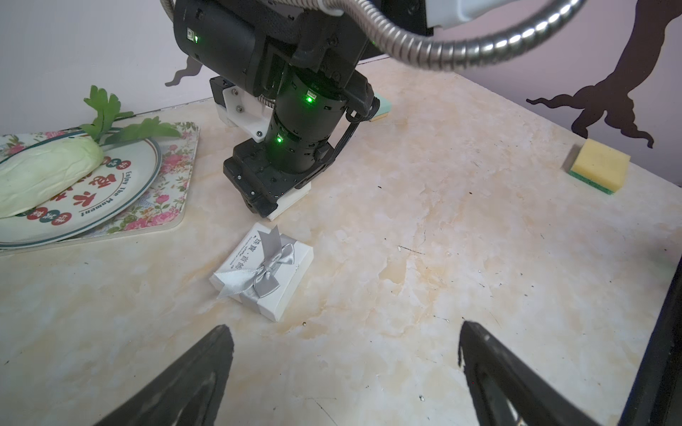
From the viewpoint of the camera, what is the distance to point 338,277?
280mm

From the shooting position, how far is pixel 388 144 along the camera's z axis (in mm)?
449

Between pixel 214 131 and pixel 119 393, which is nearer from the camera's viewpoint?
pixel 119 393

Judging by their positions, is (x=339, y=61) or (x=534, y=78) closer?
(x=339, y=61)

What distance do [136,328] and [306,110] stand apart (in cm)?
25.5

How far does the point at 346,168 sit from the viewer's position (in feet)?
1.310

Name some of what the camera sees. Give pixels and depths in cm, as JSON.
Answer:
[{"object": "grey bow", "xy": [262, 273], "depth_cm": 23.1}]

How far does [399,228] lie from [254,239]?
0.620 ft

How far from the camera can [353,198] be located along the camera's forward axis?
1.177 ft

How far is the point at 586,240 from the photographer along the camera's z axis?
344mm

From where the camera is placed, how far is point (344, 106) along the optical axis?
0.185m

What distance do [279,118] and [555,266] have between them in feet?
1.244

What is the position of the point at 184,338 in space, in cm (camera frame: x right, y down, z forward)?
(-15.4, 12.3, 23.1)

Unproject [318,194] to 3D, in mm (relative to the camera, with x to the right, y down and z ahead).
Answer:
(-39, -13, 358)

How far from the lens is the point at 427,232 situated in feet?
1.087

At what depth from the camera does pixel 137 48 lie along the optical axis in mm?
426

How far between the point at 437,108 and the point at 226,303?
0.543 metres

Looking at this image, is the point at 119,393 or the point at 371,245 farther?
the point at 371,245
